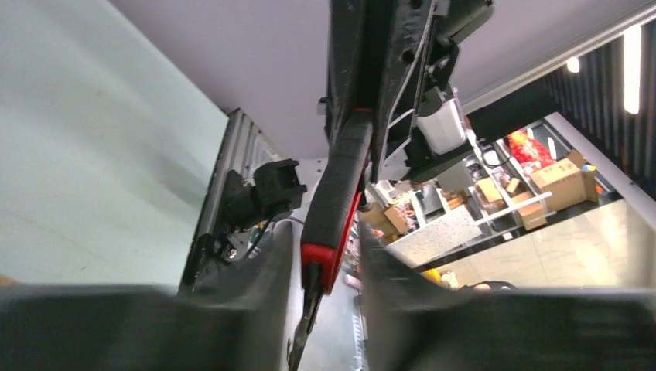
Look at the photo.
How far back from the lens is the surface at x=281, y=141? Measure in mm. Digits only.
879

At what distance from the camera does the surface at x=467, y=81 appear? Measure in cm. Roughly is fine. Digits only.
80

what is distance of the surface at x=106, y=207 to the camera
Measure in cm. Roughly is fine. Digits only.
40

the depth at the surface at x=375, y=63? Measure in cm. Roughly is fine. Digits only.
21

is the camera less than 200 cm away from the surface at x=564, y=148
no

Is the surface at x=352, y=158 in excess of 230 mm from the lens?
no

